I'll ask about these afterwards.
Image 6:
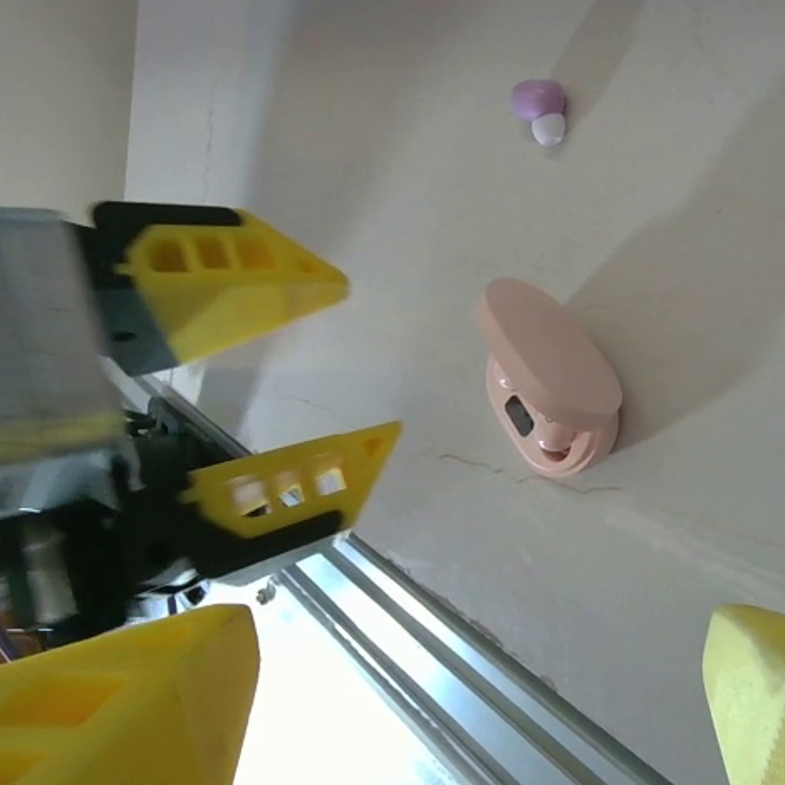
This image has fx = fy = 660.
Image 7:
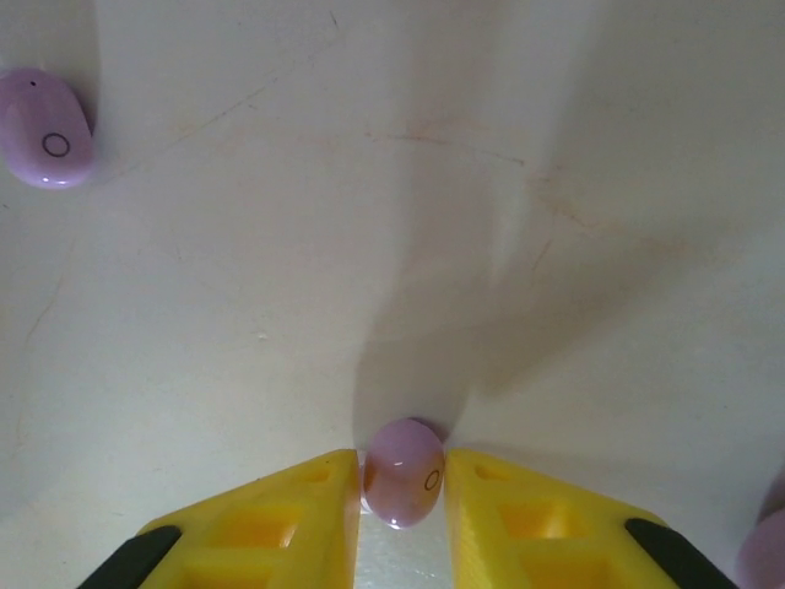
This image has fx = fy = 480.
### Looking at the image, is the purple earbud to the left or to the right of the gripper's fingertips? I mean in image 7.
Left

